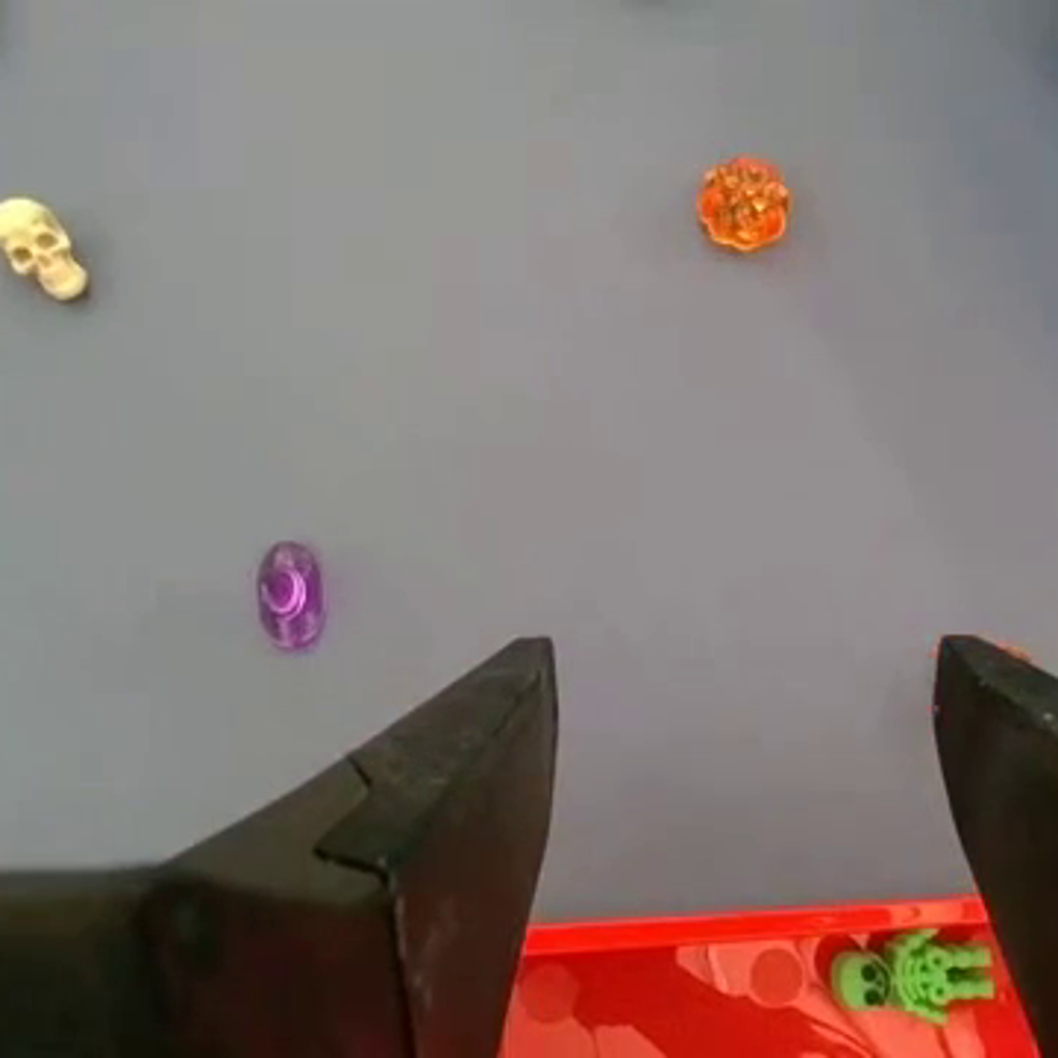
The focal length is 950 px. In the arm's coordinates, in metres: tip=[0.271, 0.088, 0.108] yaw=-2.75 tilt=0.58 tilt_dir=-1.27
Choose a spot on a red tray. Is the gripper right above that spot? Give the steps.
Red tray: at (753, 985)
Going straight down, the gripper lands at: (679, 713)
Offset right in the image ≈ 0.016 m
Offset up in the image ≈ -0.060 m
Image right, in the arm's axes = (cos(yaw), sin(yaw)) = (cos(-2.75), sin(-2.75)) = (-0.924, -0.382)
Image up, in the arm's axes = (-sin(yaw), cos(yaw)) = (0.382, -0.924)
Move = offset right · image right + offset up · image up = 0.016 · (-0.924, -0.382) + (-0.060) · (0.382, -0.924) = (-0.038, 0.049) m
Target = tip + move = (0.271, 0.088) + (-0.038, 0.049) = (0.233, 0.137) m
Length of the move = √((-0.038)² + 0.049²) = 0.062 m
Lined up (within 0.02 m)? 0.062 ≥ 0.02, so no
